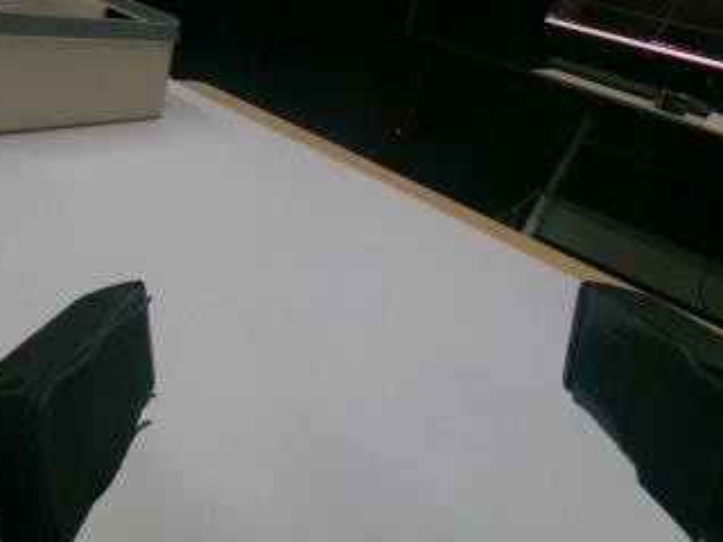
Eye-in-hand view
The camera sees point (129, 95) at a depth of 42.6 cm.
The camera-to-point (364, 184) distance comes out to 47.4 cm.
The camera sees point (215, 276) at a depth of 28.0 cm.
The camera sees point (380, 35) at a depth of 117.5 cm.
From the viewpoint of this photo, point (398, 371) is 25.9 cm away.
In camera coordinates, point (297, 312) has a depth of 27.4 cm.
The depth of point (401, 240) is 39.1 cm.
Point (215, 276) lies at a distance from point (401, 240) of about 16.2 cm.
